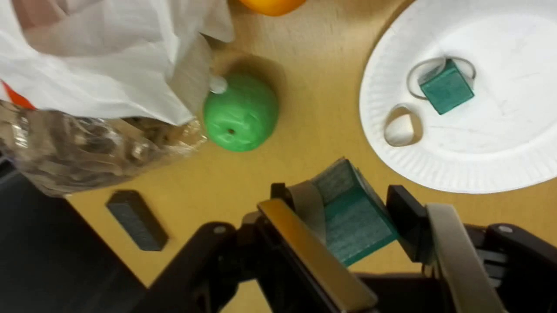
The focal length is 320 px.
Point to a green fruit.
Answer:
[241, 114]

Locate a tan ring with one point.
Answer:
(419,128)

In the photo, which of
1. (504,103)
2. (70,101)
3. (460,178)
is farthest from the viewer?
(460,178)

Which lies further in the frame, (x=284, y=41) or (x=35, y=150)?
(x=35, y=150)

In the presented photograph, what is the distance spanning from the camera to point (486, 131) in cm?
32.2

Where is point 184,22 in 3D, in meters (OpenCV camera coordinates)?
(-0.070, -0.100, 0.236)

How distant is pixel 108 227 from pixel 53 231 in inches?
6.31

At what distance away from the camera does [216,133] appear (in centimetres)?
33.3

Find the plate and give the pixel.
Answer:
[500,161]

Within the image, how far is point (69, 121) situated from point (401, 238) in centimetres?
37.2

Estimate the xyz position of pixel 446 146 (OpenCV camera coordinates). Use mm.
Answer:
(179, -12, 342)

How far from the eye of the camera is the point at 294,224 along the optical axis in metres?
0.111

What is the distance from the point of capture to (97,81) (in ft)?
0.819

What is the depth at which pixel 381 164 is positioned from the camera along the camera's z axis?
0.381 metres

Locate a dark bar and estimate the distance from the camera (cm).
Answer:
[137, 221], 55.6 cm

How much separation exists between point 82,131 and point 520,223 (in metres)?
0.526

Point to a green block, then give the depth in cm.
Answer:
(361, 231), 14.6 cm

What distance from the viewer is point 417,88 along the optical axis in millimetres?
312

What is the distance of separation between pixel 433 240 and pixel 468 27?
234 mm

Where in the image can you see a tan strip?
(310, 204)

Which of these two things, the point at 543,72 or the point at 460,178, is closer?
the point at 543,72

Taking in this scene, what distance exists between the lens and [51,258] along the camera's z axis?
2.289ft

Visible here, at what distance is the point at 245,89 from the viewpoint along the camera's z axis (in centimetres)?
32.5
